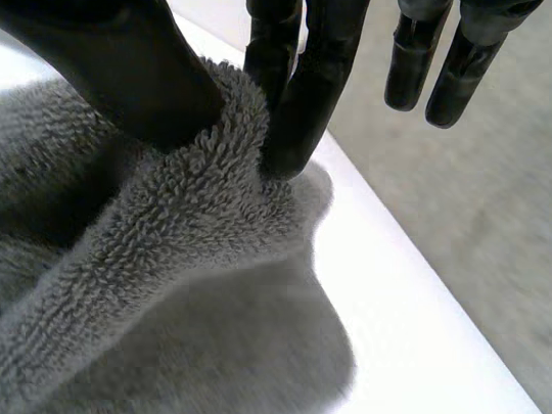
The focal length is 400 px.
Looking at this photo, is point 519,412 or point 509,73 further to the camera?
point 509,73

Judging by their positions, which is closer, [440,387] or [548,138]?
[440,387]

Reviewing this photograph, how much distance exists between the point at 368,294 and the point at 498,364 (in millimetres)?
270

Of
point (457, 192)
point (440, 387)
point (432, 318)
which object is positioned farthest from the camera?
point (457, 192)

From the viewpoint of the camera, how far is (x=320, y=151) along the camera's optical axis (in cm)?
72.4

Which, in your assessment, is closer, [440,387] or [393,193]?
[440,387]

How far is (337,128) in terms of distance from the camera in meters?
0.87

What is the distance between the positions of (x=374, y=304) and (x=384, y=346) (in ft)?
0.19

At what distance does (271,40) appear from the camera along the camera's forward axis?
13.7 centimetres

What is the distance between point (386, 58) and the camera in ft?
2.67

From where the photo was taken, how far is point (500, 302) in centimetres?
58.7

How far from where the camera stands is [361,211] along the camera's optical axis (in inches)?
24.75

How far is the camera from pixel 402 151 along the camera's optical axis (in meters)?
0.75

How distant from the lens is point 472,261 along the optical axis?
2.050 ft

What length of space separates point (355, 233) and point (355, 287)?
0.13 m

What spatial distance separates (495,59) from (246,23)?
1.626 feet

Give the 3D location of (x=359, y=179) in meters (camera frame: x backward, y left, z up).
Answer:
(-0.771, -0.160, 0.053)

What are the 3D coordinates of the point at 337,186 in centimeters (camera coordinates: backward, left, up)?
(-64.4, -9.9, 3.2)

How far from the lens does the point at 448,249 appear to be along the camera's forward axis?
655 mm

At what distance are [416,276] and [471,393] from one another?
0.18 metres

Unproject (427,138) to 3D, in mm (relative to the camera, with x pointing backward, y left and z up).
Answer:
(-717, -272, 122)

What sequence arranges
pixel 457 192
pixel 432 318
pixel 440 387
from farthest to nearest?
pixel 457 192
pixel 432 318
pixel 440 387

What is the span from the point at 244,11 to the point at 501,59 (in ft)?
1.66
